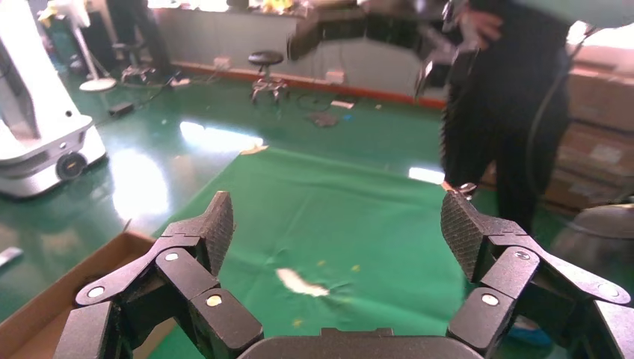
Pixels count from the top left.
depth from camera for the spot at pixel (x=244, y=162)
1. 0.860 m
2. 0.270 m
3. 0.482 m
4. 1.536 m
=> 1
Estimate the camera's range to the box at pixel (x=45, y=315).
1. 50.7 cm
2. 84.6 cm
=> 1
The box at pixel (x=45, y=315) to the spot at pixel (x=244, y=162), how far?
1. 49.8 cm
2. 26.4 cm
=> 1
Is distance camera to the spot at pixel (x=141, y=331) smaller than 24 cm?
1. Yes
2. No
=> 1
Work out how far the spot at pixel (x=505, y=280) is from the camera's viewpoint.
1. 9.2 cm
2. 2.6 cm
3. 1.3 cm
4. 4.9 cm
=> 1
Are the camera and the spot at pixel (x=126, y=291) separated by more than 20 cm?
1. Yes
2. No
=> 2
